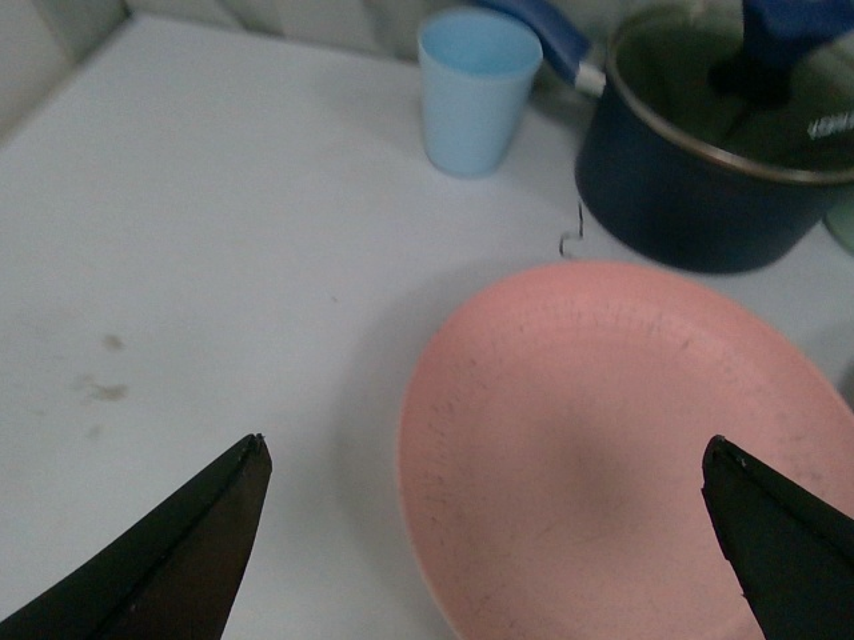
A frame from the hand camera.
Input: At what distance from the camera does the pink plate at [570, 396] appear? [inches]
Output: 11.3 inches
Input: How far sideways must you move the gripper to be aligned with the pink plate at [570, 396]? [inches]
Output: 2.7 inches to the right
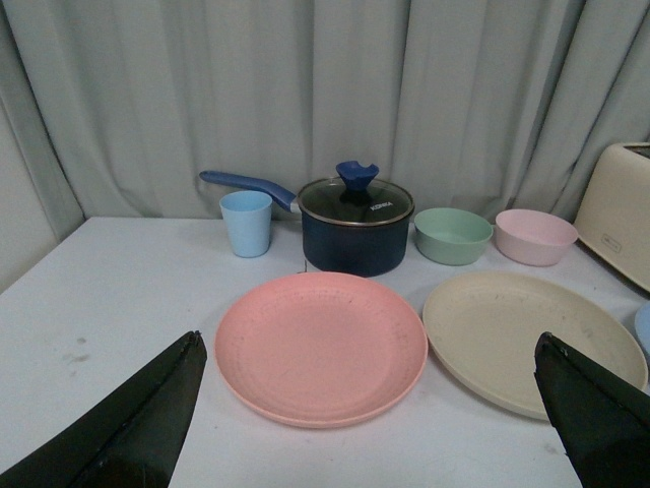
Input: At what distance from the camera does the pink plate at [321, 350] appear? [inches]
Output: 17.8 inches
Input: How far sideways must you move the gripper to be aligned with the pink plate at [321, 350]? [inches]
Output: 0.5 inches to the left
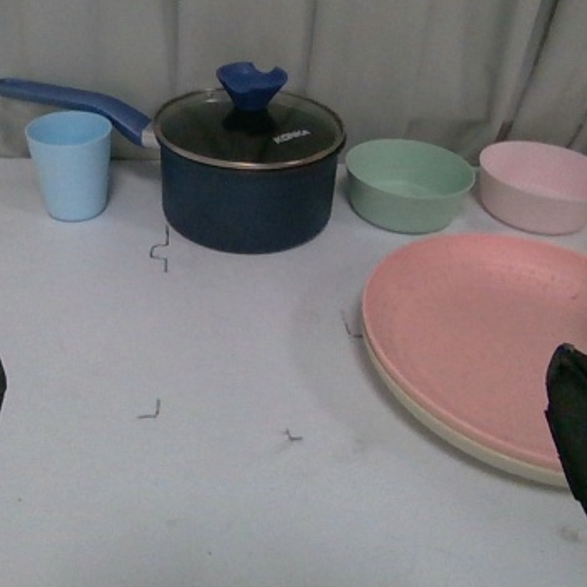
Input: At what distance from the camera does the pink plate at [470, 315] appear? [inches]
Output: 19.6 inches
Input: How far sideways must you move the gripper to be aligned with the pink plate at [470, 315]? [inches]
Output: 7.6 inches to the right
